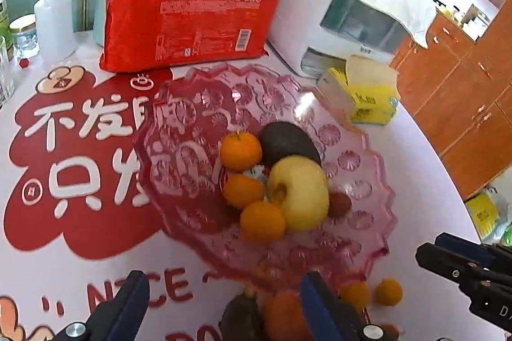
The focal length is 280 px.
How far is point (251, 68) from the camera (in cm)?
31.3
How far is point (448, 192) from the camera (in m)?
0.441
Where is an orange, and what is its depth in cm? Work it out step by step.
Pixel: (261, 220)
Edges: (240, 222), (285, 222)
Apparent size = 285 - 240 = 45 px
True size: about 4.0 cm
Distance = focal length * true size / apparent size = 280 * 4.0 / 45 = 24.9 cm
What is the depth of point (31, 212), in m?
0.230
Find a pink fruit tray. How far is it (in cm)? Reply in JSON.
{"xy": [196, 109], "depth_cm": 29.4}
